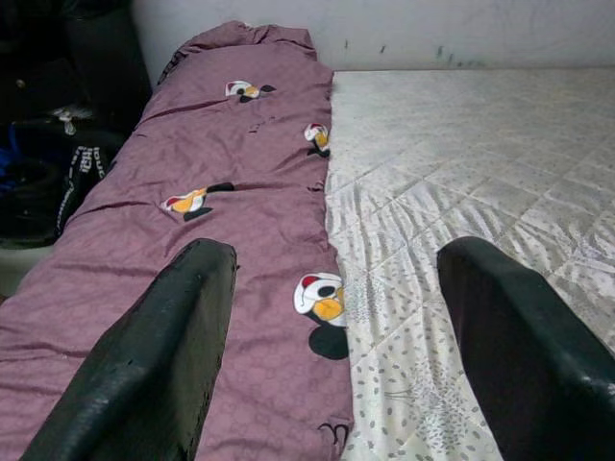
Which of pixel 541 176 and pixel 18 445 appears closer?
pixel 18 445

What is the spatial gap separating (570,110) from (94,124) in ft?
4.153

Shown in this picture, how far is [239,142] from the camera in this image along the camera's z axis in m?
0.864

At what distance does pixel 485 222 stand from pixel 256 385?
18.70 inches

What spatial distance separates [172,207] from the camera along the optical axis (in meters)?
0.699

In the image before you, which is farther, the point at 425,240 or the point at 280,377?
the point at 425,240

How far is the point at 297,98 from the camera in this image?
103.3cm

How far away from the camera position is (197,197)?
2.355 feet

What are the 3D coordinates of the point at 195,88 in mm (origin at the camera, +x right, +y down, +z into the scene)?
(-296, -368, 1043)

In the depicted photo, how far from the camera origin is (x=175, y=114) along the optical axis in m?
0.983

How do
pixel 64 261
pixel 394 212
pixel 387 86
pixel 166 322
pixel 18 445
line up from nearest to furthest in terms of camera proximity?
pixel 166 322
pixel 18 445
pixel 64 261
pixel 394 212
pixel 387 86

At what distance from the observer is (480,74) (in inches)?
49.21

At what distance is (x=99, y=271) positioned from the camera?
589 millimetres

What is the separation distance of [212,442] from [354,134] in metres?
0.743

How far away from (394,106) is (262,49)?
430 millimetres

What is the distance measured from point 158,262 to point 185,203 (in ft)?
0.496

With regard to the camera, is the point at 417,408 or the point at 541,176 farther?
the point at 541,176

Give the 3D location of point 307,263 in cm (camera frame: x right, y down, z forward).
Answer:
(0.1, 5.3, 58.0)

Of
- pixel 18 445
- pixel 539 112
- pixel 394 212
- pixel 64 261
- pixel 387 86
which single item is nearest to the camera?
pixel 18 445

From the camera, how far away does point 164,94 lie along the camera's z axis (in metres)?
1.045

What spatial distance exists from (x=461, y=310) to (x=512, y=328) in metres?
0.023

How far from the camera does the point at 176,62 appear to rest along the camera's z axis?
3.998 ft

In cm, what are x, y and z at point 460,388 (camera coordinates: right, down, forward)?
(17.7, 18.5, 45.4)
